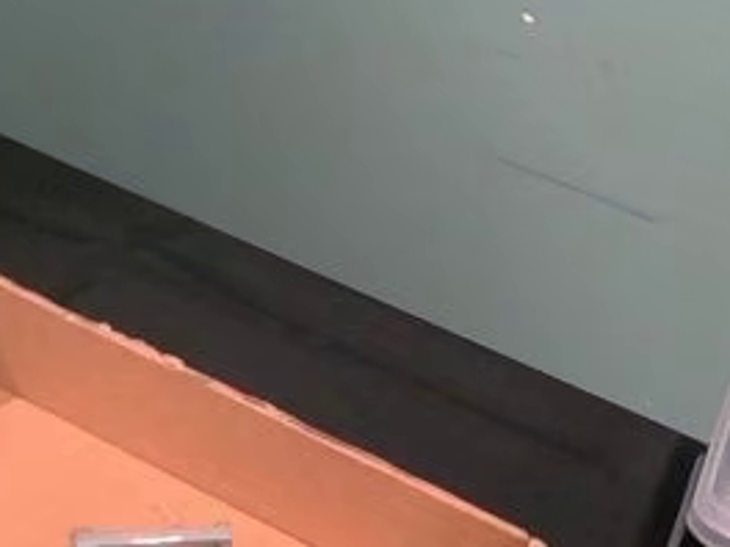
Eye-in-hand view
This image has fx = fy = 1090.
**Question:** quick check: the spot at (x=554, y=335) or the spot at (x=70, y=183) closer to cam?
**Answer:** the spot at (x=70, y=183)

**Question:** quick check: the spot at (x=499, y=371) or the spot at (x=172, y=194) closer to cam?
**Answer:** the spot at (x=499, y=371)

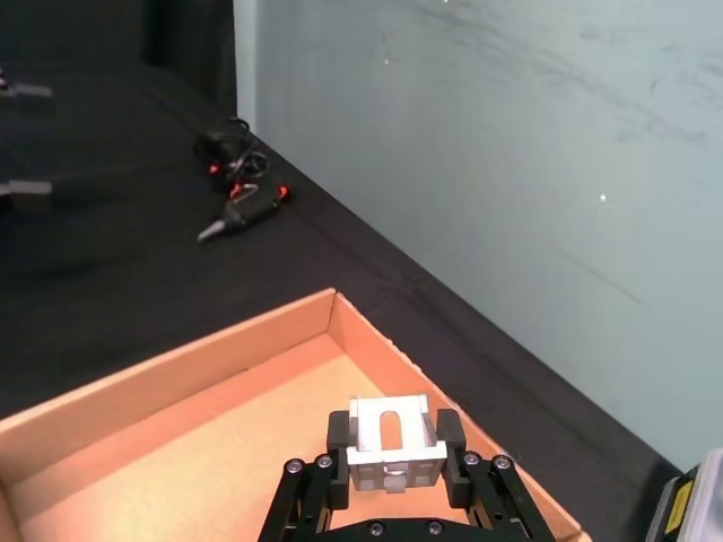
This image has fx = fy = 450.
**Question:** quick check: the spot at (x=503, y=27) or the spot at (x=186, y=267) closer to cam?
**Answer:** the spot at (x=186, y=267)

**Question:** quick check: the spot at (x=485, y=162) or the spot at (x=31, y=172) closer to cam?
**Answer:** the spot at (x=31, y=172)

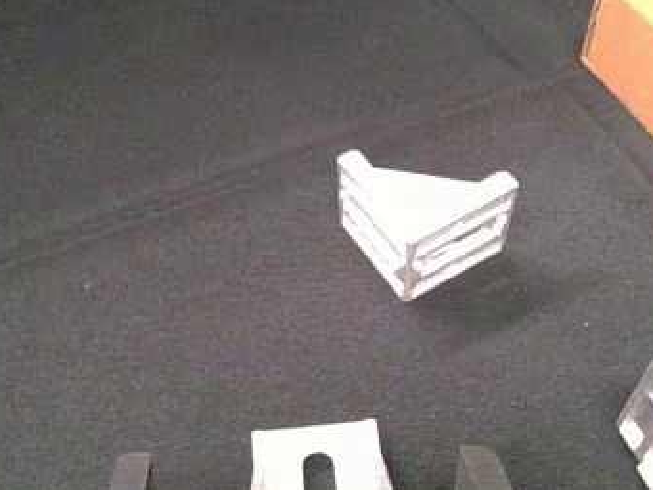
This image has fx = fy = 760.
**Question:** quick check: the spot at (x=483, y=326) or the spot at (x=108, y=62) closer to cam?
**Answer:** the spot at (x=483, y=326)

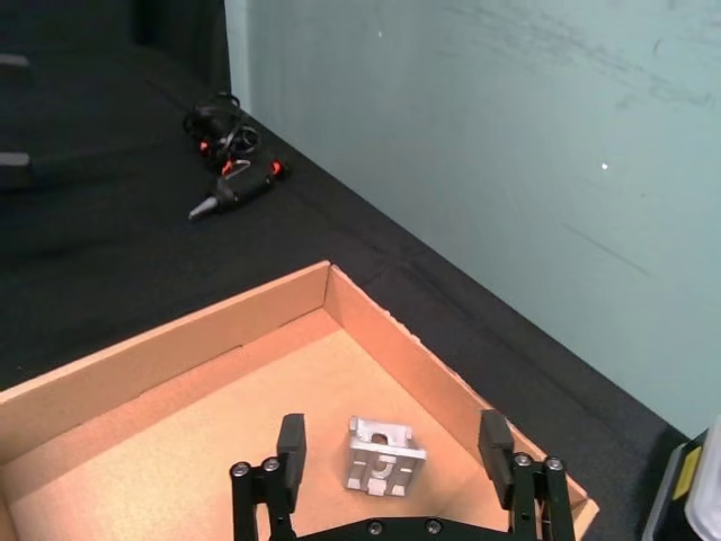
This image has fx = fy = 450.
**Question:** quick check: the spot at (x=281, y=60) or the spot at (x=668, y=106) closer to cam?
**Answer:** the spot at (x=668, y=106)

